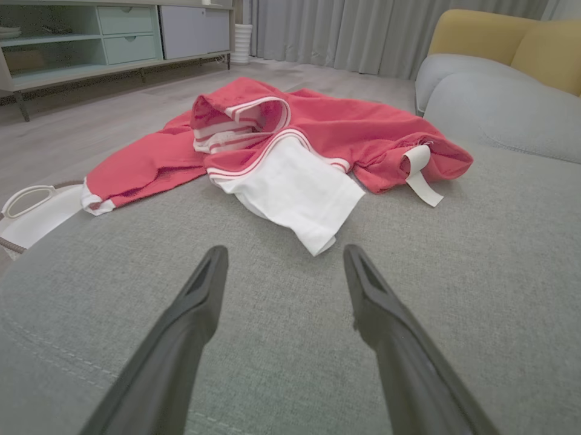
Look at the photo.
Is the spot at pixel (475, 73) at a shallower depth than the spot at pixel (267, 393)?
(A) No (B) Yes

A

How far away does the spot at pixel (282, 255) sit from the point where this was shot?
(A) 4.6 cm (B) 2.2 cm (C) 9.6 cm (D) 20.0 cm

D

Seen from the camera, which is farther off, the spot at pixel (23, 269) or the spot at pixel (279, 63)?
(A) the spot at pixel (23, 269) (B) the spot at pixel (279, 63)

B

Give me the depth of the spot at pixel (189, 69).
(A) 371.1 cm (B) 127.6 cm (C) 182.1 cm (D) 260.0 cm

D

